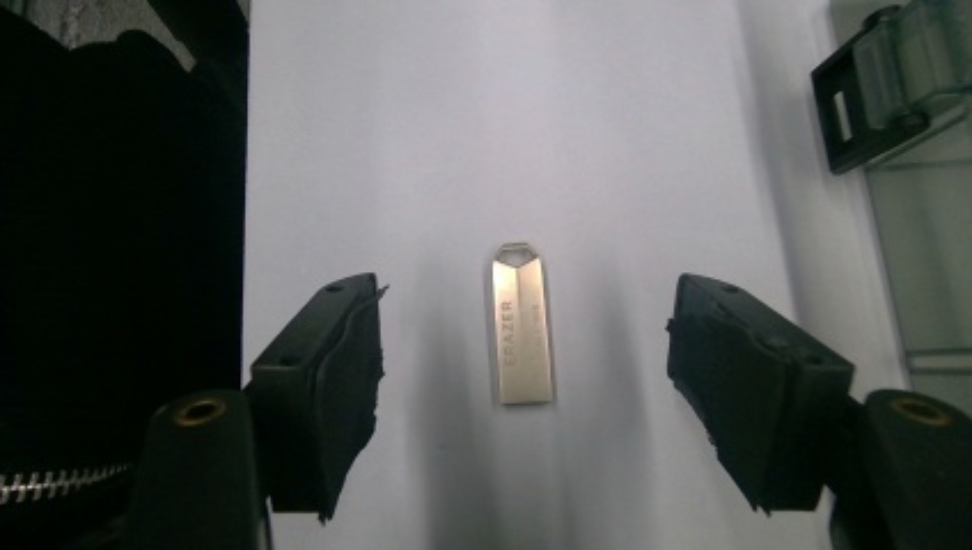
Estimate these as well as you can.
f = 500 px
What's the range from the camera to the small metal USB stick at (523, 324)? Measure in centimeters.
Approximately 12.0 cm
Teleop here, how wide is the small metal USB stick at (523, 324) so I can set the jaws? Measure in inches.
Approximately 0.5 in
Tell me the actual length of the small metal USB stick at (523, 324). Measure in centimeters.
Approximately 3.8 cm
